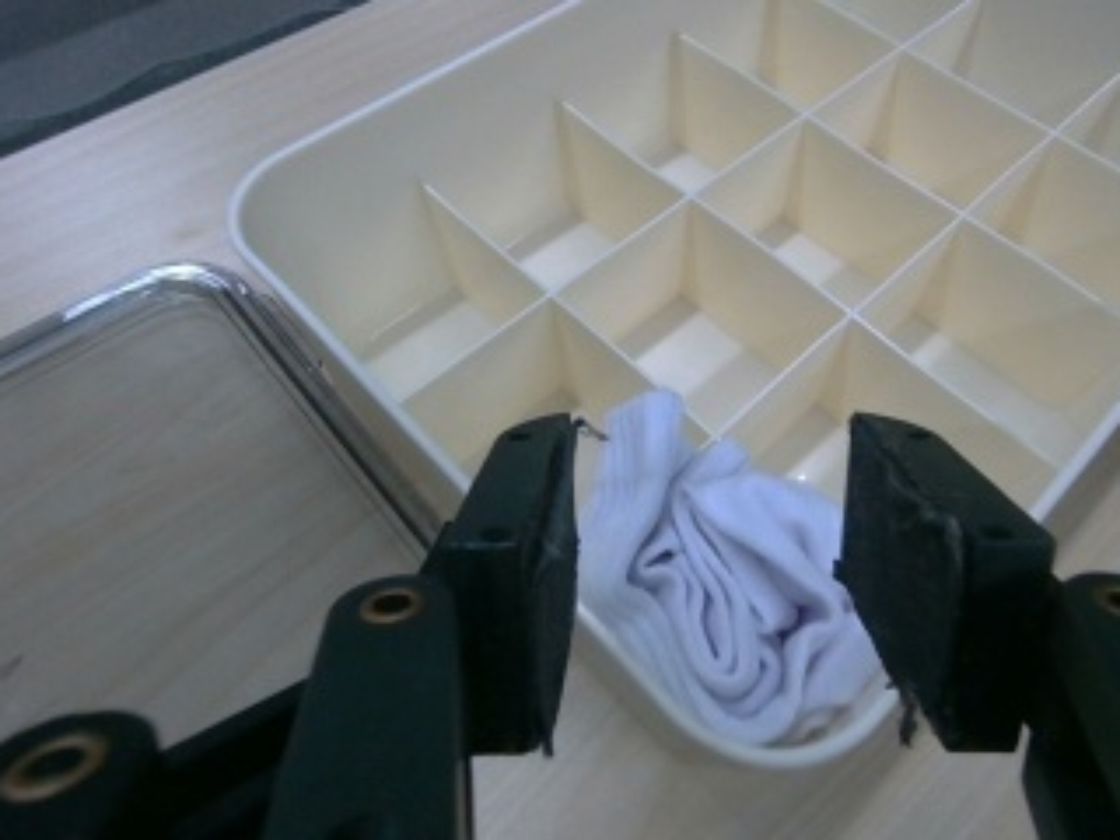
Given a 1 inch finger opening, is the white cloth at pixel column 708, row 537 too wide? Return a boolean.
True
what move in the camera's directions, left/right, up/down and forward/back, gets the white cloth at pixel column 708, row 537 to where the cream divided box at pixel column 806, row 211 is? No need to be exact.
Right 2 inches / up 4 inches / forward 5 inches.
